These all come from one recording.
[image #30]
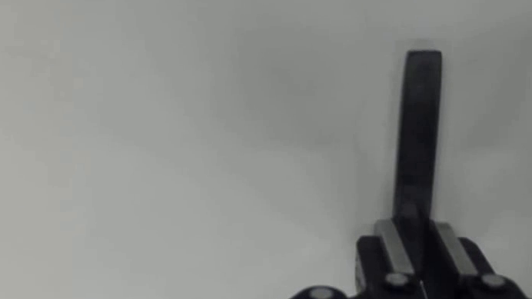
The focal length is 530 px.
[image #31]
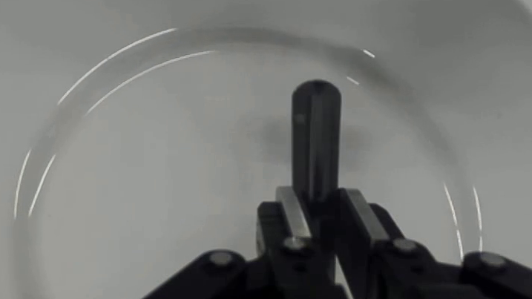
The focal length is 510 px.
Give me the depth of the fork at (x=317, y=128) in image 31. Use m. 0.164 m
